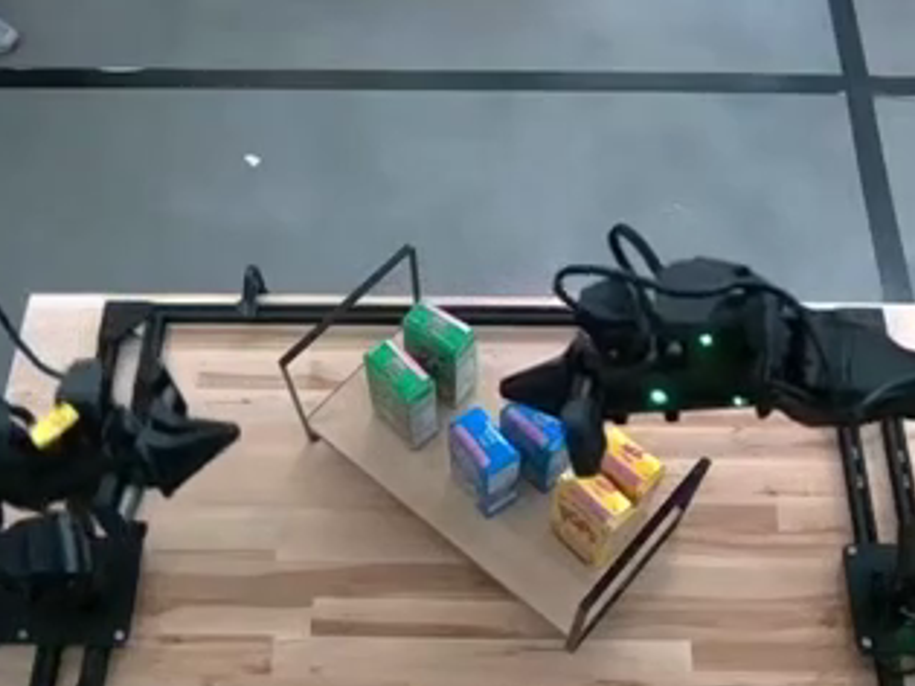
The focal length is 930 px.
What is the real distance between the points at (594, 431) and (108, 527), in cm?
37.1
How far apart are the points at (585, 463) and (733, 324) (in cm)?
14.6
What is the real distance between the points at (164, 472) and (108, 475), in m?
0.06
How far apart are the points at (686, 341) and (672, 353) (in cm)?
5.3
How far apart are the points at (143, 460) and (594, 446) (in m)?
0.35
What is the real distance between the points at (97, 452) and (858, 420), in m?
0.58
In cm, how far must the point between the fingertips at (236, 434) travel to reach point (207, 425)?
2.5
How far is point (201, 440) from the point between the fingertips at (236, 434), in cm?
2.8
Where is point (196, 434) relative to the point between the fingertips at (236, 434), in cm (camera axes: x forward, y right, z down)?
-0.7, -3.2, 0.0
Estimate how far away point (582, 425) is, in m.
0.66
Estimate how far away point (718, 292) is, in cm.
62.4
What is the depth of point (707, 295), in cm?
62.4
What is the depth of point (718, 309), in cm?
61.8
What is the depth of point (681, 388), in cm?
69.8
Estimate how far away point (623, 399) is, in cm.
71.9
